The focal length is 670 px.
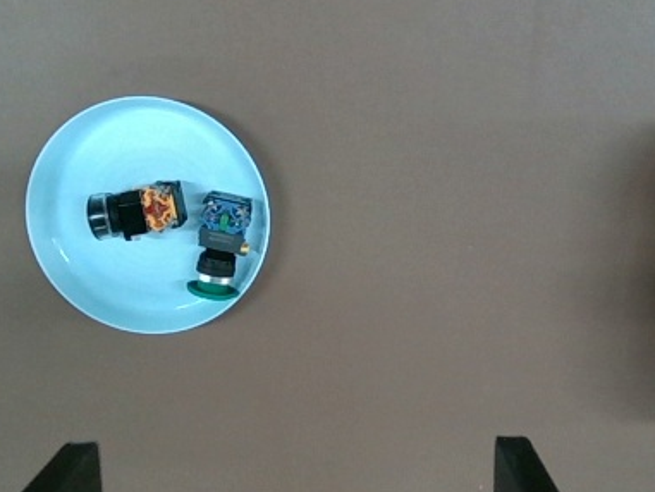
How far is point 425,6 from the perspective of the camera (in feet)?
1.583

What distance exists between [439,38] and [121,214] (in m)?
0.271

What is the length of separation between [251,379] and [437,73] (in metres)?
0.289

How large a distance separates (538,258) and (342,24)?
240 mm

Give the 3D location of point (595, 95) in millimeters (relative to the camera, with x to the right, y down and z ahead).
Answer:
(206, -116, 498)

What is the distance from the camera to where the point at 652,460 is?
0.578m

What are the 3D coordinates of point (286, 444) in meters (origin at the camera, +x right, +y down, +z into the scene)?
(-0.035, 0.167, 0.578)

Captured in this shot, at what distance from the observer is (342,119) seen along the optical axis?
0.506m

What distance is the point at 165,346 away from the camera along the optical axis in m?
0.556

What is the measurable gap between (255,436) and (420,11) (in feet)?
1.216

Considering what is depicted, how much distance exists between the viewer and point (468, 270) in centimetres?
53.6

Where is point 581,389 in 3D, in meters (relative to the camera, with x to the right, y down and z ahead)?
(0.214, 0.120, 0.562)

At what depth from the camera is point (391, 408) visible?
1.864ft

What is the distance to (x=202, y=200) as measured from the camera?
521mm

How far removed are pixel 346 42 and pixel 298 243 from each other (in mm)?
160

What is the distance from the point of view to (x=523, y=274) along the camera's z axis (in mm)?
537

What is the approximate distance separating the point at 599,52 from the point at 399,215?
0.643 ft

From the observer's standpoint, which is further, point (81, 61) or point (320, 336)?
point (320, 336)

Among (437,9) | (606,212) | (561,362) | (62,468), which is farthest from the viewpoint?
(561,362)

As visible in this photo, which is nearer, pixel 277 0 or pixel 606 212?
pixel 277 0

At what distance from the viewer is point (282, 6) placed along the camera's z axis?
484mm

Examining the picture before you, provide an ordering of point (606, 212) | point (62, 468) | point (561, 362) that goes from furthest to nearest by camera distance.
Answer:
point (561, 362) > point (606, 212) > point (62, 468)
